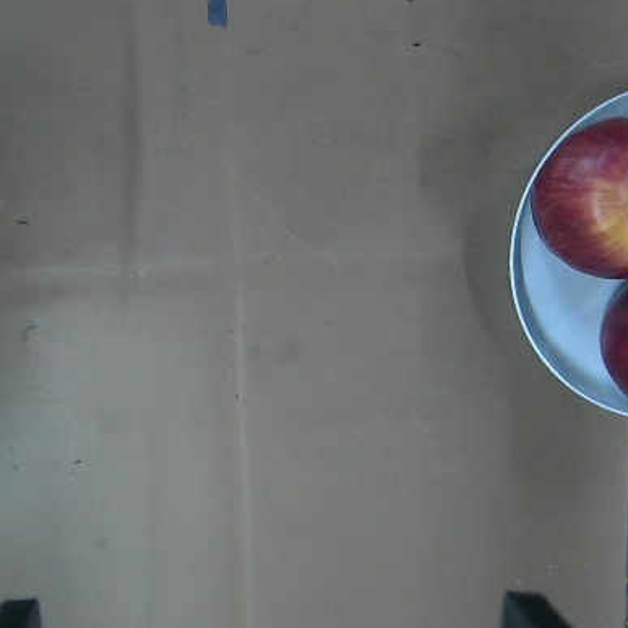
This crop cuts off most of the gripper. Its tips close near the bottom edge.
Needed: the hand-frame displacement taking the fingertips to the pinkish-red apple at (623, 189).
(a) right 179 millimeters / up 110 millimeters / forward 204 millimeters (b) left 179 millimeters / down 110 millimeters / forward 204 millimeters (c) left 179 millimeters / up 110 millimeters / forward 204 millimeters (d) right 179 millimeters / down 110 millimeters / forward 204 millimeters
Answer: (a)
